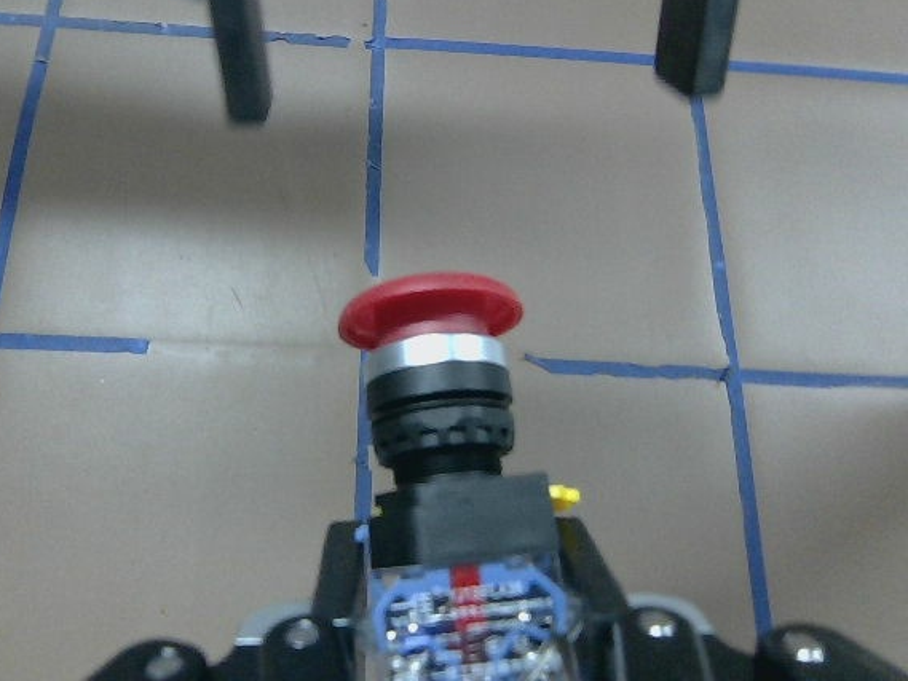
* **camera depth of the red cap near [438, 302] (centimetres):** 16.2
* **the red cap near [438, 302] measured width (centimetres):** 1.3
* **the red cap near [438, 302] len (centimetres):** 4.0
